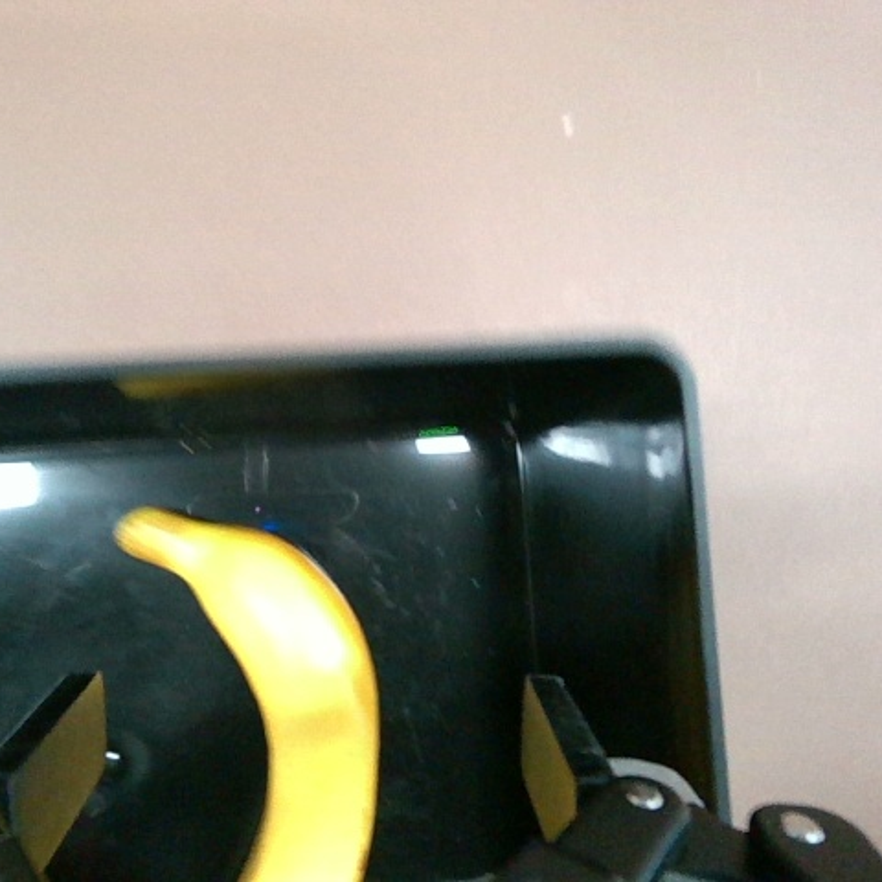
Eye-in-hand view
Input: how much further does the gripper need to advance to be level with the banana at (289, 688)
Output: 2.7 cm
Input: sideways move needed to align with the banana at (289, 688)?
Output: 0.8 cm left
